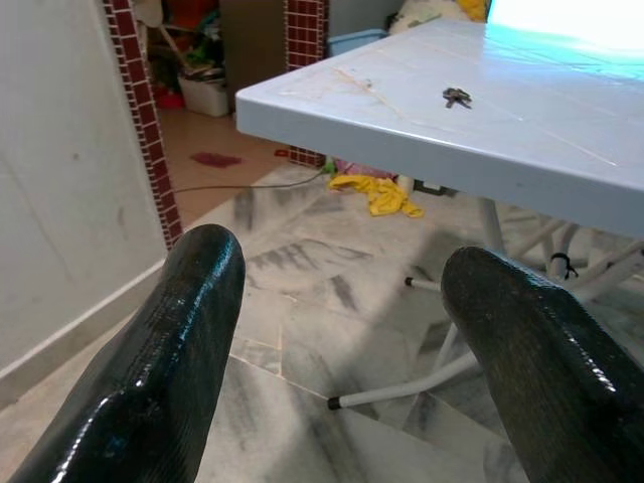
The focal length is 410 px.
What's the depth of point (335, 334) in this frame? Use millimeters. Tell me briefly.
Approximately 1095 millimetres.
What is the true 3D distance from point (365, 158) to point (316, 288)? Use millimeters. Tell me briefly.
approx 871 millimetres
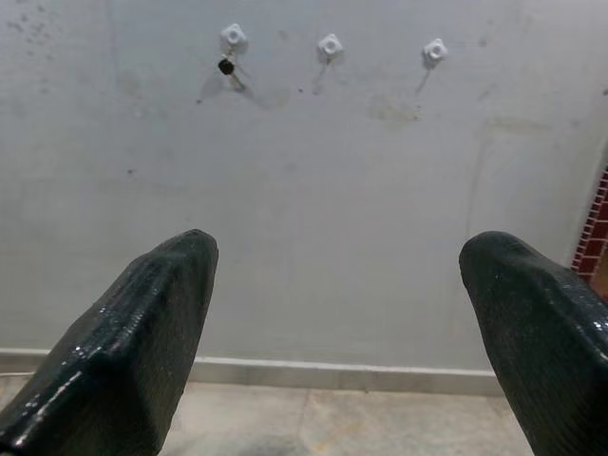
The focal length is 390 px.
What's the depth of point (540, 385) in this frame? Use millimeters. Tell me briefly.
Approximately 69 millimetres.
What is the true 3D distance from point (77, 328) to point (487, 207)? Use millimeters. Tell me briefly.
approx 1039 millimetres
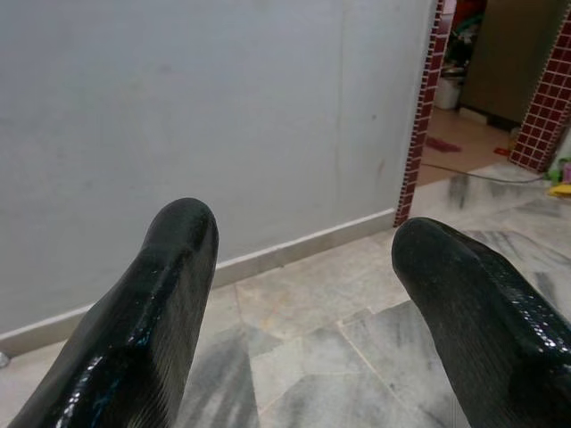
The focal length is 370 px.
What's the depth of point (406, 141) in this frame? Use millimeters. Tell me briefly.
Approximately 1231 millimetres.
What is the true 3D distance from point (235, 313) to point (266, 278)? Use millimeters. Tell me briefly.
approx 165 millimetres
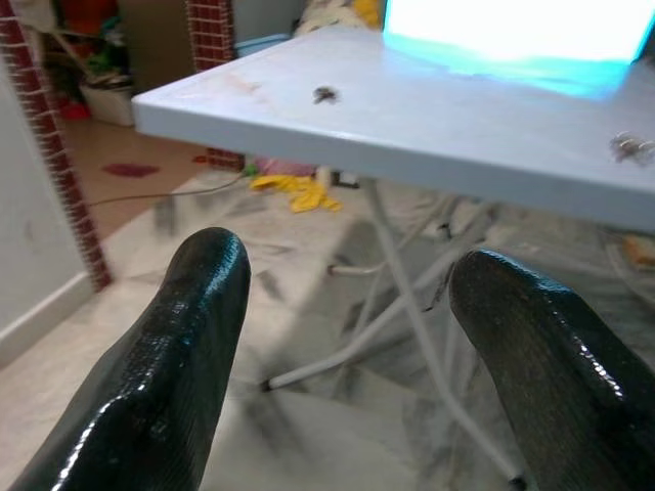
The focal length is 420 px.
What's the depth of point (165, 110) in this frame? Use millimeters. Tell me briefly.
Approximately 504 millimetres.
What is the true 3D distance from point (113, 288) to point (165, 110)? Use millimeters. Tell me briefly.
approx 936 millimetres
